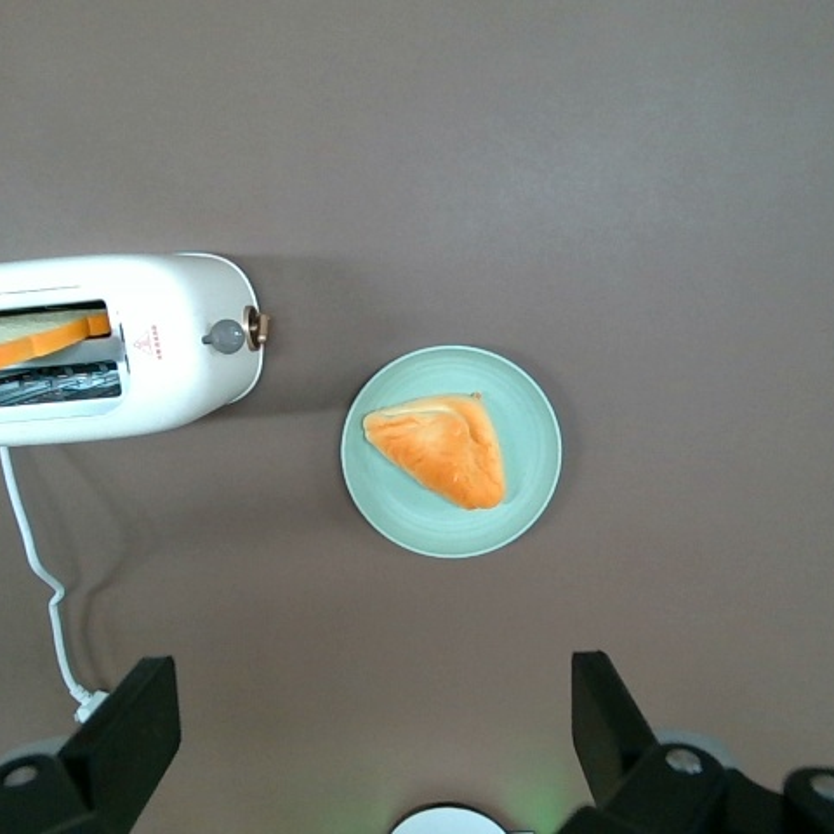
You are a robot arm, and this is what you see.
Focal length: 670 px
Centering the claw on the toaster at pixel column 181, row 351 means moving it 6.2 inches left and 2.3 inches up.
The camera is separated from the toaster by 18.0 inches.
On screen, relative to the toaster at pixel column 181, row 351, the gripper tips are lower.
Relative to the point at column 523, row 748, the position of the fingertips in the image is higher.
